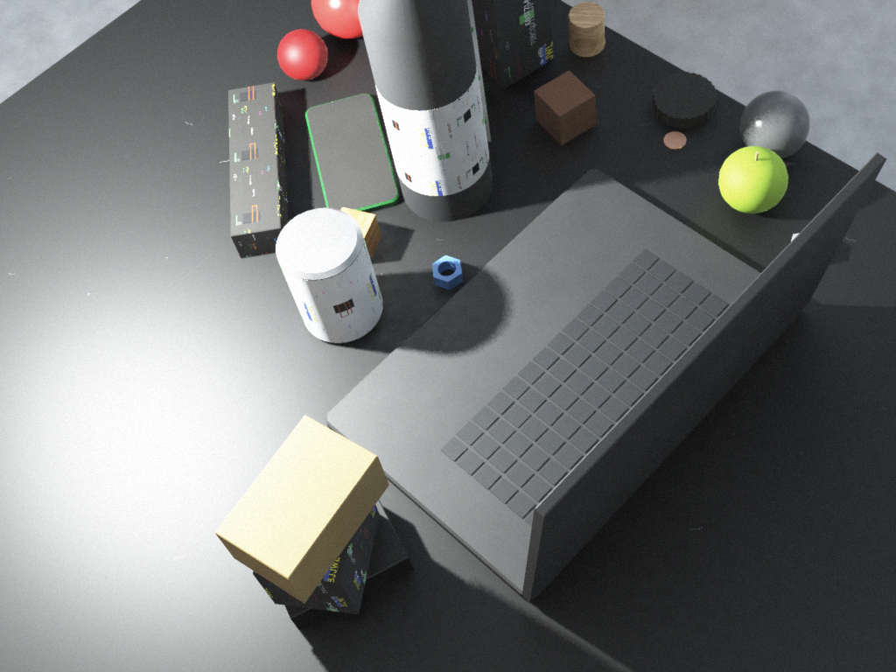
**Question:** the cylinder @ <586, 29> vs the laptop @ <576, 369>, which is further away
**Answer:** the cylinder

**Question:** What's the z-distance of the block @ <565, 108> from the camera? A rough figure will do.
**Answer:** about 1127 millimeters

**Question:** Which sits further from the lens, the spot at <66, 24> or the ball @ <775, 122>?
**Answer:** the spot at <66, 24>

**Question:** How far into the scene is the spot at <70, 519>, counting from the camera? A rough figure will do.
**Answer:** about 1012 millimeters

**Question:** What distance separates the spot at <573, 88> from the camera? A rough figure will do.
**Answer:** about 1138 millimeters

